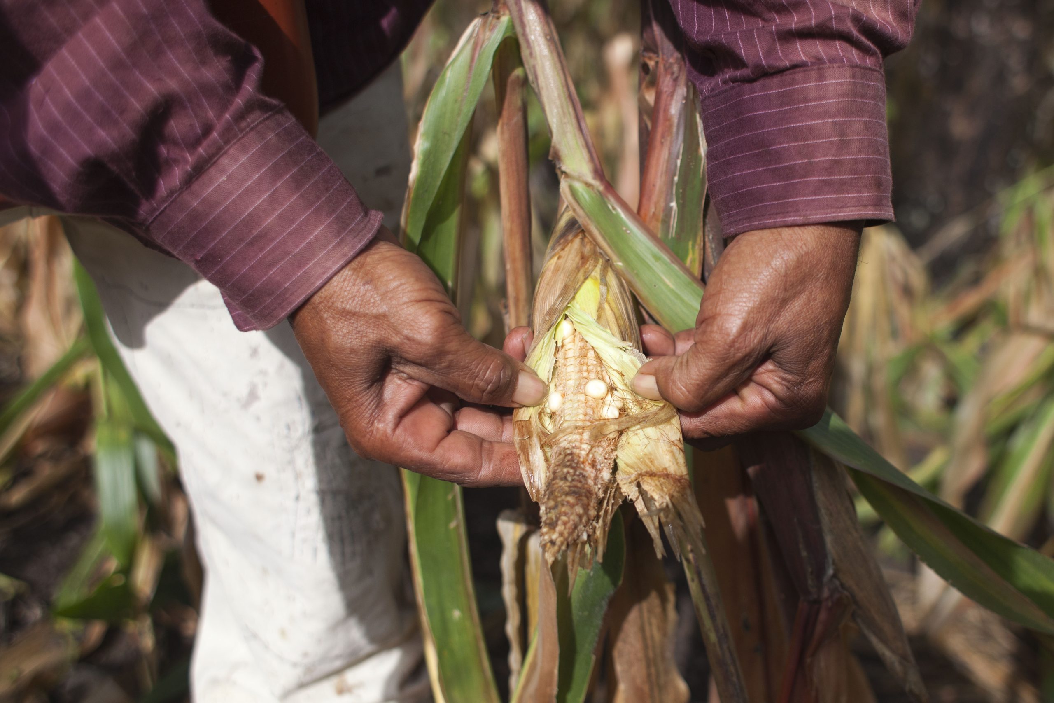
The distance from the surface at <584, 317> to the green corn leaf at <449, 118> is sixteen centimetres.
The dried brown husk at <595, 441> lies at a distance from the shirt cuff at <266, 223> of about twenty centimetres.
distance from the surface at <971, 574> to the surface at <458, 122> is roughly forty-three centimetres
